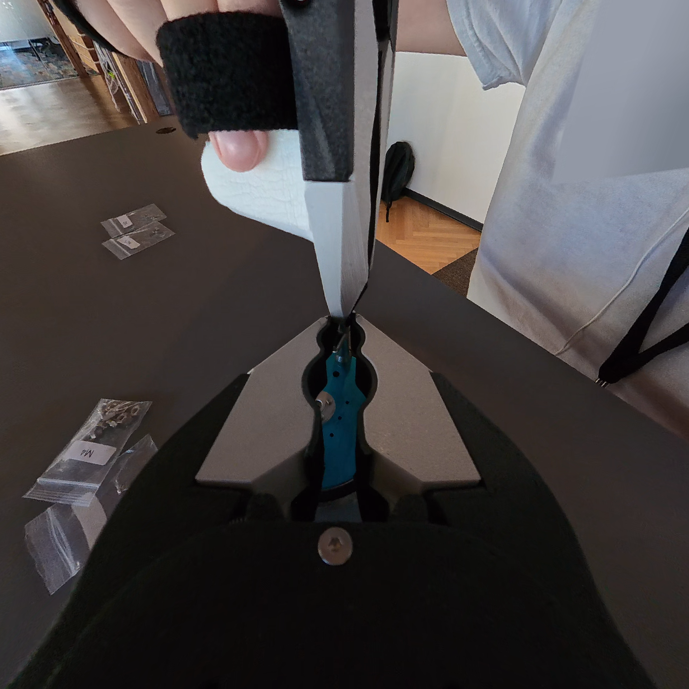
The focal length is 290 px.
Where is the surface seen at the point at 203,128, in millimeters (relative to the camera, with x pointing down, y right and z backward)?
(-59, -38, -79)

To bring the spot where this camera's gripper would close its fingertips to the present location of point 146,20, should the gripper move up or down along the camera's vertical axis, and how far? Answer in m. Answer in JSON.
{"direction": "up", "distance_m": 0.081}

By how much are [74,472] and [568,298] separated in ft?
1.181

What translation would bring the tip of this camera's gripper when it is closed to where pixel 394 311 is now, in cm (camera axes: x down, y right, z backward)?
(-1.3, 4.1, -8.5)

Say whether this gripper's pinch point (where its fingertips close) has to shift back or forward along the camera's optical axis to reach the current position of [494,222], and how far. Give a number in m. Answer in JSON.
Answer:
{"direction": "forward", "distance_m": 0.124}

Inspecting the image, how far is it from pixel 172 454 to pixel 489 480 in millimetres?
74

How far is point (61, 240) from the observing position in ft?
1.044

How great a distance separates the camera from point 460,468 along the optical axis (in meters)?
0.066

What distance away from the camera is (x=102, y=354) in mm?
219

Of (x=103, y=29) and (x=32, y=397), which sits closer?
(x=103, y=29)

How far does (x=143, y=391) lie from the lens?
198 mm

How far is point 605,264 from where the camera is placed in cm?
20.9

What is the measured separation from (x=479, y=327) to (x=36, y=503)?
11.71 inches

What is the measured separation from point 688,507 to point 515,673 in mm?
190

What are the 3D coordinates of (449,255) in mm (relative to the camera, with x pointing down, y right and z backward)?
(-676, 802, -2201)

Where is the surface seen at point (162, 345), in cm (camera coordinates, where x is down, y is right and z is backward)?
(0.1, -14.0, -22.2)

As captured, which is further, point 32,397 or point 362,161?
point 32,397

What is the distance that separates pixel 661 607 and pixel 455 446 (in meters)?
0.148

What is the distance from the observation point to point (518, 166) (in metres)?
0.243

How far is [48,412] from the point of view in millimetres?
191

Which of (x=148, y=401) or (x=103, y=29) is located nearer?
(x=103, y=29)

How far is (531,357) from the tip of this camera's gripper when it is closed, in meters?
0.146

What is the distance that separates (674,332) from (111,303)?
0.423 meters

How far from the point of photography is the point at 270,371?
3.82 inches

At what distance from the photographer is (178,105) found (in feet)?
0.253

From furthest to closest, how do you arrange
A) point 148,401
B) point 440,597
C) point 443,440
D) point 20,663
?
point 148,401, point 20,663, point 443,440, point 440,597

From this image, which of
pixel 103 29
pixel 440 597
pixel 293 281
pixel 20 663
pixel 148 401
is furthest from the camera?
pixel 293 281
